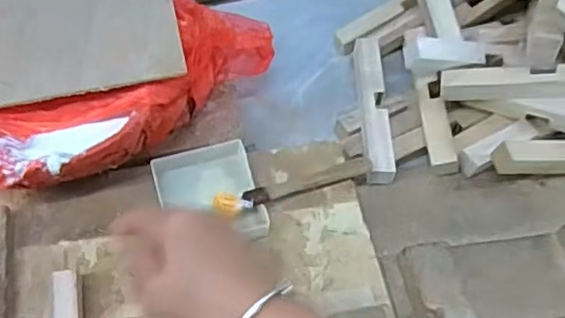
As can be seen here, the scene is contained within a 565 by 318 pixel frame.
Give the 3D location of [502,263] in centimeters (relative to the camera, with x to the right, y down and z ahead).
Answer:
(14.9, 7.5, 43.4)

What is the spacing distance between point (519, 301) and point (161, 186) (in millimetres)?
257

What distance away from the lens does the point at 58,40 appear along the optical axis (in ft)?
1.34

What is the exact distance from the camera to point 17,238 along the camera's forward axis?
401 millimetres

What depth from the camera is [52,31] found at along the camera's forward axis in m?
0.41

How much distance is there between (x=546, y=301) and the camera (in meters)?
0.42

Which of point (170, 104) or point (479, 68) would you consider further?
point (479, 68)

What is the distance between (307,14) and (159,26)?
21.3 centimetres

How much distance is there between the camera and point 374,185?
1.571 feet

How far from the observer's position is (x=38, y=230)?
1.316 ft

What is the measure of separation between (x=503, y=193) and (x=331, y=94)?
6.42 inches

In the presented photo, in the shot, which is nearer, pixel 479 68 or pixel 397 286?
pixel 397 286

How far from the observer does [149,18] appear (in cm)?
42.4

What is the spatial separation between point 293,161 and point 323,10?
21.0 cm

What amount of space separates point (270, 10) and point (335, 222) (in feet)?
0.83

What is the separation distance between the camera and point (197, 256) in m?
0.30

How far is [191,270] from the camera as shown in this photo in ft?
0.98

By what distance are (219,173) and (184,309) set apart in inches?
6.15

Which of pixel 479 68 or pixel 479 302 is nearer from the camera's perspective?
pixel 479 302

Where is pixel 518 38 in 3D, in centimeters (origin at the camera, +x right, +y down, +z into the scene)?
(18.4, -9.4, 52.4)

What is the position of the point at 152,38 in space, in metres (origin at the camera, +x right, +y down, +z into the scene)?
(-0.094, -0.084, 0.413)
